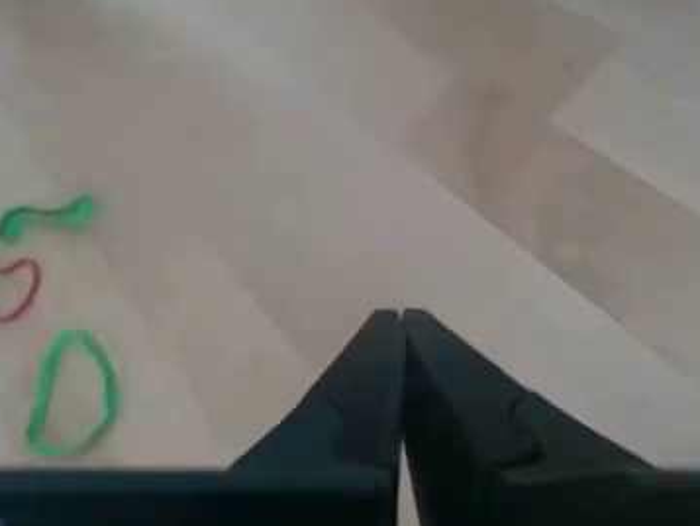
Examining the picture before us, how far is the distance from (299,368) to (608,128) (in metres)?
0.156

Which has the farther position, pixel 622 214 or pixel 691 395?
pixel 622 214

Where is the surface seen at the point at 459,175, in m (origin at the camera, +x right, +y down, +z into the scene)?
(0.046, -0.037, 0.267)

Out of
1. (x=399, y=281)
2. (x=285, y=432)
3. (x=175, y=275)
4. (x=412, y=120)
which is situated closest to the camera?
(x=285, y=432)

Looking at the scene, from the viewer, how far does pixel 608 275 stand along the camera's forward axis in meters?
0.228

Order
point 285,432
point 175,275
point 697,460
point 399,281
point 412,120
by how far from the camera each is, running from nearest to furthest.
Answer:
point 285,432 < point 697,460 < point 399,281 < point 412,120 < point 175,275

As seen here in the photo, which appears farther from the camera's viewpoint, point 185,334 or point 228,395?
point 185,334

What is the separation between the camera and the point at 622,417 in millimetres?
211

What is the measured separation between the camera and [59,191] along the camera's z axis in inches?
14.55

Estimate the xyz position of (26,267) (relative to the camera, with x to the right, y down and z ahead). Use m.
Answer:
(-0.184, 0.003, 0.358)

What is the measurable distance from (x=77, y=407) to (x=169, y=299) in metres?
0.069

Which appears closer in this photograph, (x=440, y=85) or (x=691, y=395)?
(x=691, y=395)

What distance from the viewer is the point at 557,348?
0.227m

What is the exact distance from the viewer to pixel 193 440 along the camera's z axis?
10.80 inches

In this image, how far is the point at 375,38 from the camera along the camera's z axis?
31.2cm

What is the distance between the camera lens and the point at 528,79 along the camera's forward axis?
0.883 feet

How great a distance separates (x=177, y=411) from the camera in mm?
283

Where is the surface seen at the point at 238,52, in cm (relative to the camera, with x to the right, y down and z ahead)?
(-6.2, -11.8, 35.0)

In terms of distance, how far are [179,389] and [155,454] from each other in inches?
1.14

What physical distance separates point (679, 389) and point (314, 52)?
228 millimetres

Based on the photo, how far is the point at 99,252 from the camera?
338mm

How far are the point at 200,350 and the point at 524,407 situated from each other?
0.236 meters

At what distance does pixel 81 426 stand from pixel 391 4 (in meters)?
0.255
